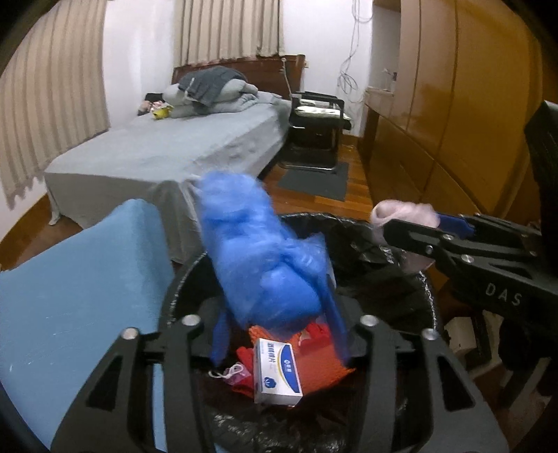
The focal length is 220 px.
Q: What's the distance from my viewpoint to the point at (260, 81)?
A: 2017 mm
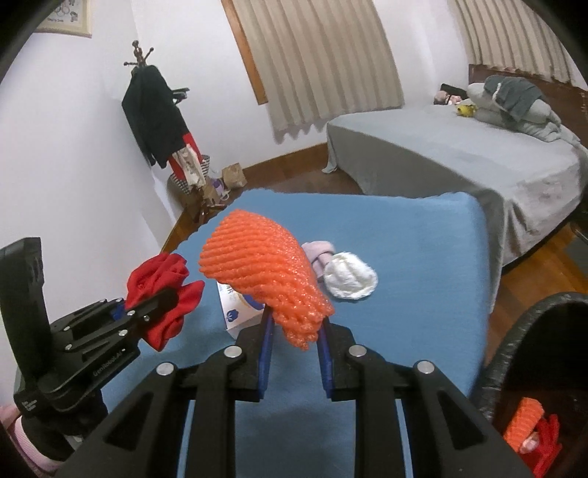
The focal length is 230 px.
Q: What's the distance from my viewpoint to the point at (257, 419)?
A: 170 mm
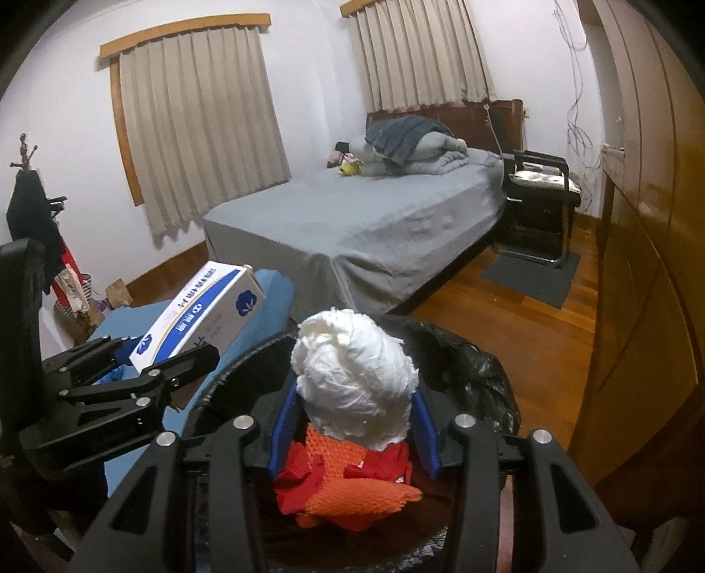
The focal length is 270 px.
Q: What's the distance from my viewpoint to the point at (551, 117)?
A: 1327 mm
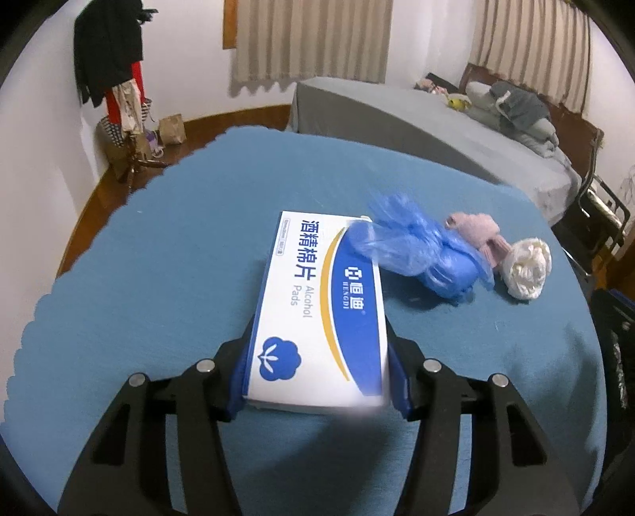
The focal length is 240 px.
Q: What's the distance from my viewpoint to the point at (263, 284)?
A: 105 mm
